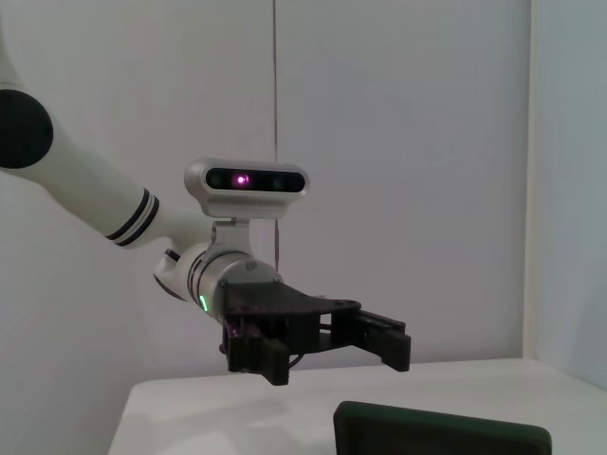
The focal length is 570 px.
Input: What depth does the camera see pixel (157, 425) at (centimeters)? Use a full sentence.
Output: From the lens, pixel (157, 425) is about 59.1 cm away.
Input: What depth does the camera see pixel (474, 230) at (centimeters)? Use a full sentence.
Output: From the lens, pixel (474, 230) is about 81.8 cm away.
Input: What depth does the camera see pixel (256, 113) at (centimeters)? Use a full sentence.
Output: From the lens, pixel (256, 113) is about 73.0 cm away.
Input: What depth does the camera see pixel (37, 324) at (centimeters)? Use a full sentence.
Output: From the lens, pixel (37, 324) is about 69.8 cm away.
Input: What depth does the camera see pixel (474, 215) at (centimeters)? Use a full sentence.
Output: From the lens, pixel (474, 215) is about 81.5 cm away.
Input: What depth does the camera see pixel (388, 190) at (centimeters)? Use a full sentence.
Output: From the lens, pixel (388, 190) is about 78.1 cm away.
